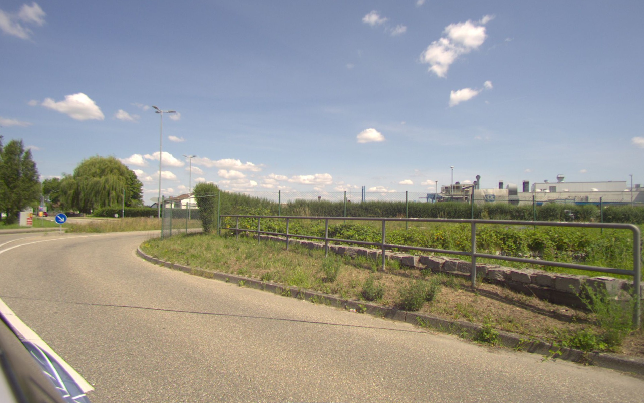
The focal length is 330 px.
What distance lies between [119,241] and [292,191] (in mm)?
9720

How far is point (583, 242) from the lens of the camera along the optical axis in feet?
46.8

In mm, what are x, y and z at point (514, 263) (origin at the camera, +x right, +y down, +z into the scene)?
(6879, 2133, 11644)

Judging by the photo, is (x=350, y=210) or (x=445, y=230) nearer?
(x=445, y=230)

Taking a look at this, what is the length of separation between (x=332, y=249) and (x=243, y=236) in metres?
5.95

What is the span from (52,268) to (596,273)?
16.7 metres

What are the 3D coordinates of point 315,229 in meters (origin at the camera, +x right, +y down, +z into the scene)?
(-0.08, 1.19, 14.19)

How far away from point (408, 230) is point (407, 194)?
156 cm

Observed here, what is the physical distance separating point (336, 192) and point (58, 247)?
11667 millimetres

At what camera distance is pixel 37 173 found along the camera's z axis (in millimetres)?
40581

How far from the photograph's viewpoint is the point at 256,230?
43.2 feet

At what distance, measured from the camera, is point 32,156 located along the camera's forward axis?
4105cm

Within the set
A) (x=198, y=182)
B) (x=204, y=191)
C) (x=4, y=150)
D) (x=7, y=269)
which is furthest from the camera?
(x=4, y=150)

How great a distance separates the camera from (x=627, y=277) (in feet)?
37.4

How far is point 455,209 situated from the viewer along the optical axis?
31.6m

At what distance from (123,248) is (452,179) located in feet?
98.2

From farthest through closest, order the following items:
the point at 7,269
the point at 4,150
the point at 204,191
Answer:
the point at 4,150 → the point at 204,191 → the point at 7,269

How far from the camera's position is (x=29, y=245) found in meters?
13.7

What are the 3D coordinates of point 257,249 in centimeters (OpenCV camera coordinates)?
(-175, 141, 980)

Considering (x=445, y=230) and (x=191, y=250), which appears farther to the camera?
(x=445, y=230)

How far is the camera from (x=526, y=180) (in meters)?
74.1

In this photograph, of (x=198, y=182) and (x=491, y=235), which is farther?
(x=198, y=182)

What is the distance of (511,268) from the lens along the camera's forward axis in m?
11.5
